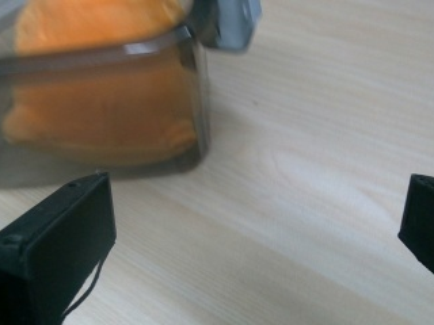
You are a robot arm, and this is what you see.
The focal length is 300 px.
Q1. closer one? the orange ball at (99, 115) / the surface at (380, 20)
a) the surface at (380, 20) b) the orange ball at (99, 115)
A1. b) the orange ball at (99, 115)

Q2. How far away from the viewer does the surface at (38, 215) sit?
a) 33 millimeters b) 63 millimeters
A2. b) 63 millimeters

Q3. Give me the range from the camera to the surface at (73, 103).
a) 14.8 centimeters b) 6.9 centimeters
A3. a) 14.8 centimeters

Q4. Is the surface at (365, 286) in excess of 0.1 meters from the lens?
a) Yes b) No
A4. a) Yes

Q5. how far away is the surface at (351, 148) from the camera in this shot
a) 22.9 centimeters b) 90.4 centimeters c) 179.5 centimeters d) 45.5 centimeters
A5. a) 22.9 centimeters

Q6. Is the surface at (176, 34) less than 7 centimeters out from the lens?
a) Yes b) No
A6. b) No

